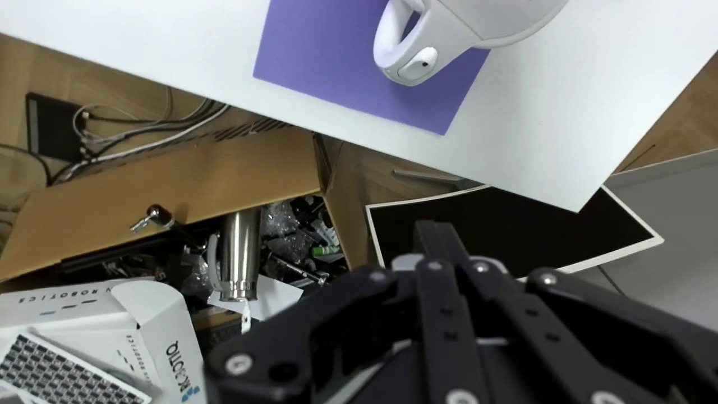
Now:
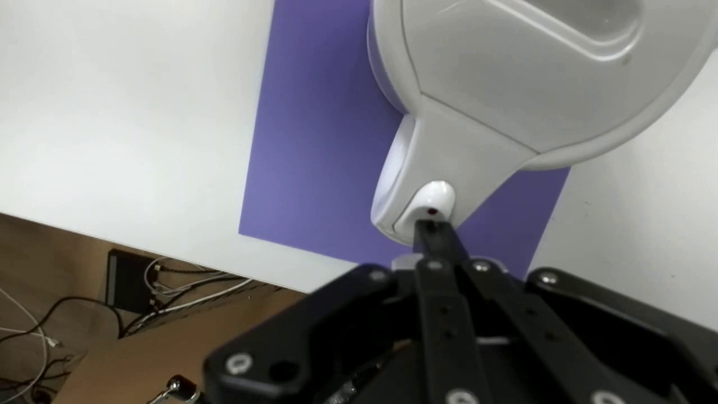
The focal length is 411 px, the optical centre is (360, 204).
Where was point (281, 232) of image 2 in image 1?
[287, 78]
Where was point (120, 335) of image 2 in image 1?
[48, 184]
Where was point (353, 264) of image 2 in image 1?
[338, 105]
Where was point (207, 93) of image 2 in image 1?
out of view
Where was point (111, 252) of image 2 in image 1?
[29, 96]
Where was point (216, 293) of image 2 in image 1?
[152, 143]
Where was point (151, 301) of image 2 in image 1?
[82, 149]
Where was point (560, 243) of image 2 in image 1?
[478, 98]
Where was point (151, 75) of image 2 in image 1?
out of view
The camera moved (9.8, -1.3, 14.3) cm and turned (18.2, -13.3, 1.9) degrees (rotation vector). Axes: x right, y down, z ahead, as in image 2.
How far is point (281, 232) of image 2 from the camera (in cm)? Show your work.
Same point in image 1: (287, 78)
Lens distortion: small
With the camera's turn undone = (287, 78) rotated by (-18.2, 13.3, -1.9) degrees = (383, 214)
Shift in x = 383 - 281 = 102 px
Pixels from centre = 383 - 360 = 23 px
Depth = (focal length · move right - pixels from centre · move ahead) / shift = (411 · 9.8 - 23 · 14.3) / 102 = (4027.8 - 328.9) / 102 = 3698.9 / 102 = 36.3 cm
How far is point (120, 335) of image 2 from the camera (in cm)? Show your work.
Same point in image 1: (48, 184)
Lens distortion: small
With the camera's turn undone = (48, 184) rotated by (-18.2, 13.3, -1.9) degrees = (172, 320)
Shift in x = 172 - 120 = 52 px
Pixels from centre = 172 - 360 = -188 px
Depth = (focal length · move right - pixels from centre · move ahead) / shift = (411 · 9.8 - (-188) · 14.3) / 52 = (4027.8 - (-2688.4)) / 52 = 6716.2 / 52 = 129.2 cm
